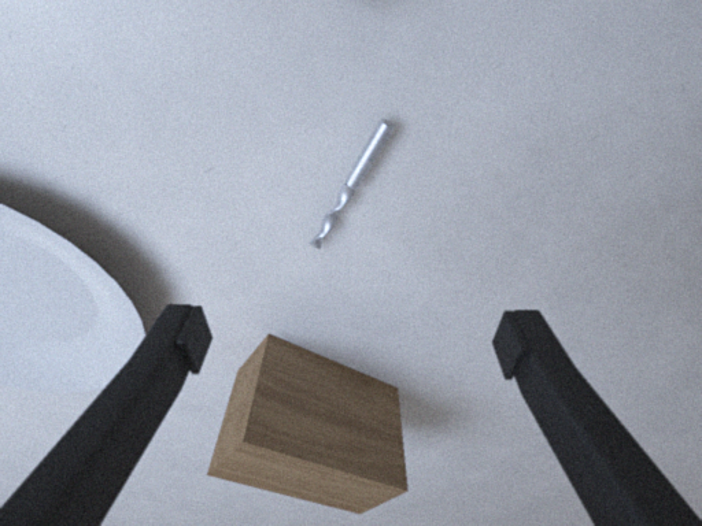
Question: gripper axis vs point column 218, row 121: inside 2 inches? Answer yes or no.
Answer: no

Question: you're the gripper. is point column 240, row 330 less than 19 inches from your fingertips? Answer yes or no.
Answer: yes

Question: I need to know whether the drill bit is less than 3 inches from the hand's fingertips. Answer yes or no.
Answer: no

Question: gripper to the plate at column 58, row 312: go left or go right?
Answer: left

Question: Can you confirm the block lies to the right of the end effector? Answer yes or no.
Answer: no

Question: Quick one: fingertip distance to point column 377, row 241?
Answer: 5.0 inches

